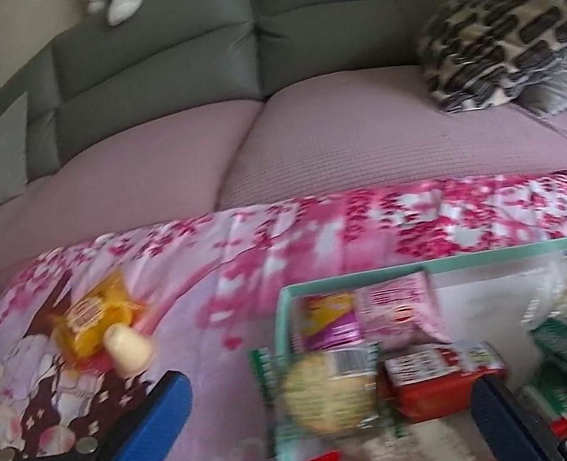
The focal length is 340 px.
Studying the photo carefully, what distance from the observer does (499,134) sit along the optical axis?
39.5cm

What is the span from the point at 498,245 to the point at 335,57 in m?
0.727

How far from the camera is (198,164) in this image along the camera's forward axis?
0.597 meters

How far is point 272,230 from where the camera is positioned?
14.00 inches

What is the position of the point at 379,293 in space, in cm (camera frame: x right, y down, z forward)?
(6.3, 4.1, 21.1)

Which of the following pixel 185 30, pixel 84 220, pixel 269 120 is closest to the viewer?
pixel 84 220

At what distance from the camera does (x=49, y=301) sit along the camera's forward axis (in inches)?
14.35

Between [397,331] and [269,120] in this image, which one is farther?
[269,120]

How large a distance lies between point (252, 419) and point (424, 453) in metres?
0.116

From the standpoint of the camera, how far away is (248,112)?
2.734 ft

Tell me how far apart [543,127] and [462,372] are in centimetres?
45.6

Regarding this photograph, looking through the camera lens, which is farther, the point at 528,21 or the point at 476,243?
the point at 528,21

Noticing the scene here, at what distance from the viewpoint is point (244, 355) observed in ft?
0.804

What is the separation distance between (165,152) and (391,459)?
678mm

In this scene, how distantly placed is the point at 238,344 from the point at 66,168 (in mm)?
972

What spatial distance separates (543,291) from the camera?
20.7cm

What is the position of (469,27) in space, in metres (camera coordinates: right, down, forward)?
(0.291, -0.356, 0.426)

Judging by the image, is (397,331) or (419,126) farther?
(419,126)

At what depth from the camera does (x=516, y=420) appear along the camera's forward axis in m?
0.062

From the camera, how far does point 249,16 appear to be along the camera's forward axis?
2.851 feet

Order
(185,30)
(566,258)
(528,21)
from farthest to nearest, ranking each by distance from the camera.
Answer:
(185,30) → (528,21) → (566,258)

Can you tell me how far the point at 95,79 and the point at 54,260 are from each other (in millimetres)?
819

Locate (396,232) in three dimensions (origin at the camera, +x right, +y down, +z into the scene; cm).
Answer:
(10.6, 0.1, 30.4)
